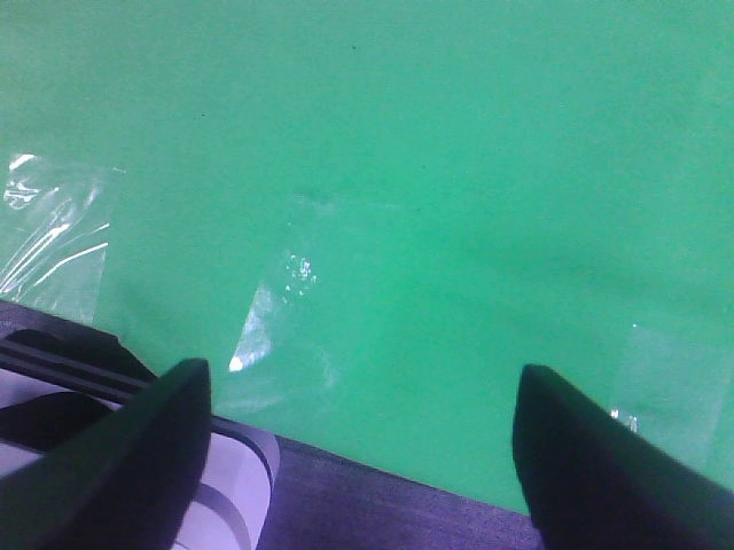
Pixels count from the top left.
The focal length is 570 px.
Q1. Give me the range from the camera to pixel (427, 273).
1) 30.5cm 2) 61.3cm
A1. 1

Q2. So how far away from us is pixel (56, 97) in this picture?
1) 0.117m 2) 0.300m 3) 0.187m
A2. 2

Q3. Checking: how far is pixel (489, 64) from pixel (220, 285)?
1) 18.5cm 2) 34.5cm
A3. 1

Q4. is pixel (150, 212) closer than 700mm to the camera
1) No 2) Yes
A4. 2

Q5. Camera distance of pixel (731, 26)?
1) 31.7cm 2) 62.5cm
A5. 1

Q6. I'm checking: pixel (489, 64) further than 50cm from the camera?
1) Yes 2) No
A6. 2

